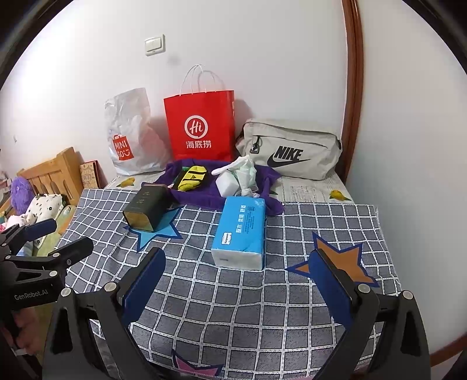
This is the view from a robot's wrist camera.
[request] Hey, how wide's the tissue pack? (Unit: millimeters) Reply in plain English.
[reply] Something like 90 mm.
[request] Tell me which of the tissue pack and the tin is more distant from the lens. Reply in plain English.
[reply] The tin, I'd say.
